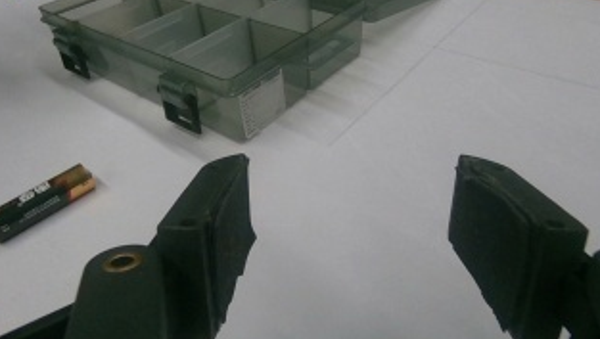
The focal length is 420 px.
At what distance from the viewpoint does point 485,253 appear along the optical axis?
8.7 cm

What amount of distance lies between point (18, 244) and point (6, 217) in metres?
0.01

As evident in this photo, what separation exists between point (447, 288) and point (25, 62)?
342 millimetres

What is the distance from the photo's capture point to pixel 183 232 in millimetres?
72

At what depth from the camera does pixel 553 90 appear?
0.839 feet

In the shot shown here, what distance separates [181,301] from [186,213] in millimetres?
16

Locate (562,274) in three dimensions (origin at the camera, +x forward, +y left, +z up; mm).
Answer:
(72, -47, -19)

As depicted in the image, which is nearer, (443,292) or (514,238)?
(514,238)

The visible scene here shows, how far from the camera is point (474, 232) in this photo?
9.1cm

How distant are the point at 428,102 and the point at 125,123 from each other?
18.7cm

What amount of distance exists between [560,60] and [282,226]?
23.3cm

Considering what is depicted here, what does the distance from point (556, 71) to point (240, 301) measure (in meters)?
0.25

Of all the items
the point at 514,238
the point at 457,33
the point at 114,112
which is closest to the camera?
the point at 514,238

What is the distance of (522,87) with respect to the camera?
26.1 centimetres

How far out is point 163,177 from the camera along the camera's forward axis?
22.1 centimetres

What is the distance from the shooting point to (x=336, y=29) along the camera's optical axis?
10.14 inches

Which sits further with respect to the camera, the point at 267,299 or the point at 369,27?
the point at 369,27

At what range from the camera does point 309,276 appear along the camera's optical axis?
0.17 metres

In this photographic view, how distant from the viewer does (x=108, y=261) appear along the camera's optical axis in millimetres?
71

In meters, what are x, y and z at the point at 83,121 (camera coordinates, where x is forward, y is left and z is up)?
(0.264, 0.134, 0.030)

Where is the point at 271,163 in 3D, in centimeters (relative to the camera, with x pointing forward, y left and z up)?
(22.2, 1.5, 0.3)

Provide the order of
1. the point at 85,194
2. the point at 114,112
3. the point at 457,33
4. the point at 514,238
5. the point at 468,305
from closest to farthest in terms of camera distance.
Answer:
the point at 514,238 → the point at 468,305 → the point at 85,194 → the point at 114,112 → the point at 457,33

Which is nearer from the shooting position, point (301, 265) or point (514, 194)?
point (514, 194)
